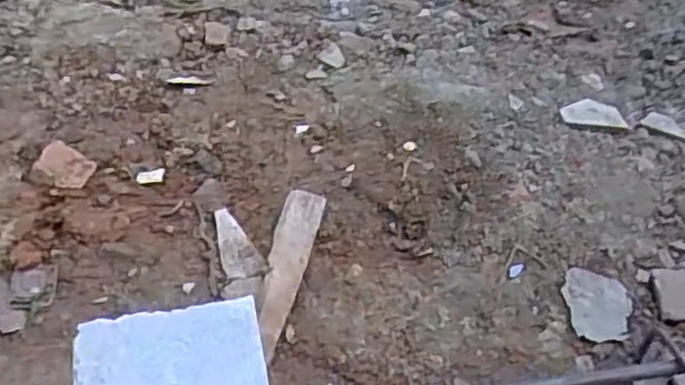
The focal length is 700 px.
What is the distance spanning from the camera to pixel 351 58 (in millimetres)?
821

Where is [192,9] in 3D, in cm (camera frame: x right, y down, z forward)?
(-18.3, -22.3, 85.5)

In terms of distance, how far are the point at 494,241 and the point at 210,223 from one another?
27.2cm

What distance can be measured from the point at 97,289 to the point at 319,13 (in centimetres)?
44.5

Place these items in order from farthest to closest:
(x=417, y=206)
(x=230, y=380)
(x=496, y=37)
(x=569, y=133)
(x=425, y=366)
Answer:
(x=496, y=37) → (x=569, y=133) → (x=417, y=206) → (x=425, y=366) → (x=230, y=380)

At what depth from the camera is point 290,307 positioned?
2.011 ft

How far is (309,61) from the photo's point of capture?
813 millimetres

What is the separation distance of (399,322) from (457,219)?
0.123 m

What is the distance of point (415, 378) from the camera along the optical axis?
1.930 ft

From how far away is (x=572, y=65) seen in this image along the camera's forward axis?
84.7 centimetres

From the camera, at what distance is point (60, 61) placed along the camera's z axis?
0.775 meters

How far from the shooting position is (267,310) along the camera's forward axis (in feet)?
1.969

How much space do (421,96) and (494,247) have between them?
19.7 centimetres

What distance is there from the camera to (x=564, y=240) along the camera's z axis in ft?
2.241

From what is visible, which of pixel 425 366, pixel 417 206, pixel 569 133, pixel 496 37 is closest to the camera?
pixel 425 366

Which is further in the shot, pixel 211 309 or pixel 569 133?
pixel 569 133

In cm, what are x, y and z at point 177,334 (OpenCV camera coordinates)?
(-9.0, 7.7, 38.4)

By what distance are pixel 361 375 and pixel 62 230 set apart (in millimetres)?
302

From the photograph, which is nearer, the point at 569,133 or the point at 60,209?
the point at 60,209

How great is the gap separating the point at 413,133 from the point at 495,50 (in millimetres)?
188

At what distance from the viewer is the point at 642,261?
0.678 meters

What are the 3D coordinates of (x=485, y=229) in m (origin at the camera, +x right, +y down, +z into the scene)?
(0.138, 0.036, 0.679)

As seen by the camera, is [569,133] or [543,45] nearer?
[569,133]
